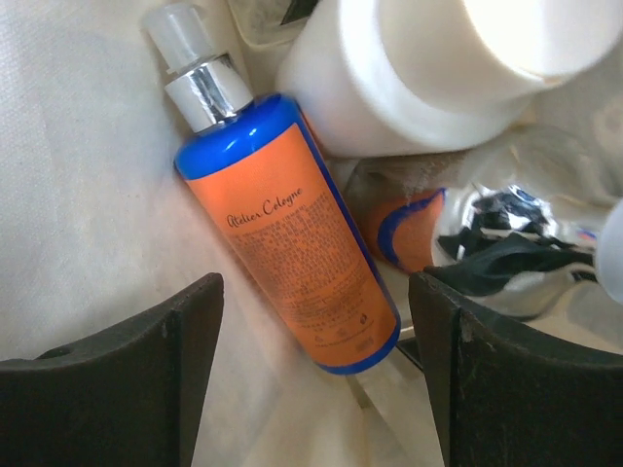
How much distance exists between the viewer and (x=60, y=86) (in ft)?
0.36

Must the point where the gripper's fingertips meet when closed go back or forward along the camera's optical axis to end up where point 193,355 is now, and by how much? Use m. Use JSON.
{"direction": "back", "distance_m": 0.036}

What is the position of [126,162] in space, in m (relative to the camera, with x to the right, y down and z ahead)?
(-0.068, -0.027, 0.134)

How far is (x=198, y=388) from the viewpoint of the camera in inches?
4.65

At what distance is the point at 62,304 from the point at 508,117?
0.14 m

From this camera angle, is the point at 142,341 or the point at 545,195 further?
the point at 545,195

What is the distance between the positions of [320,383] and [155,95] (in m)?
0.17

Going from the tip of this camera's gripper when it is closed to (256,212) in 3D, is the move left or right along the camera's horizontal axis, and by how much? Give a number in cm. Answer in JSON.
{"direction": "left", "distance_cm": 2.2}

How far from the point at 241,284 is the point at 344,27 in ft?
0.41

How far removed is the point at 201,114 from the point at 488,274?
116mm

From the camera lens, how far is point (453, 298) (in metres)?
0.11

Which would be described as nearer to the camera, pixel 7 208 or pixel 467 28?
pixel 467 28

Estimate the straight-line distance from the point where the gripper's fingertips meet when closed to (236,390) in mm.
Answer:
63

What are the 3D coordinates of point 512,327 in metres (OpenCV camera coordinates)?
(0.046, 0.021, 0.090)

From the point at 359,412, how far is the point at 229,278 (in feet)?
0.41

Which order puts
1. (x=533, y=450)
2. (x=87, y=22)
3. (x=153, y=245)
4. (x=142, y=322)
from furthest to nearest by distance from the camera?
(x=153, y=245) → (x=87, y=22) → (x=142, y=322) → (x=533, y=450)

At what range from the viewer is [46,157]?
0.353 ft

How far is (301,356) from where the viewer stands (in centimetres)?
21.2

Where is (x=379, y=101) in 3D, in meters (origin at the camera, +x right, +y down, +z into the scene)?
(0.017, -0.038, 0.105)

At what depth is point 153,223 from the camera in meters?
0.14

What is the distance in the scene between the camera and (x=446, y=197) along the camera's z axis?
128 mm

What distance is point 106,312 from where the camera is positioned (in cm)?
12.4

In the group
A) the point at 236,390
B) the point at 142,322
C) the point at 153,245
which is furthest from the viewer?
the point at 236,390

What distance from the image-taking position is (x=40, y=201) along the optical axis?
106 mm

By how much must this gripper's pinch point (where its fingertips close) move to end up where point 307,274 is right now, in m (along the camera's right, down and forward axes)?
(-0.004, 0.000, 0.014)

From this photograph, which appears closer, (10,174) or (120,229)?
(10,174)
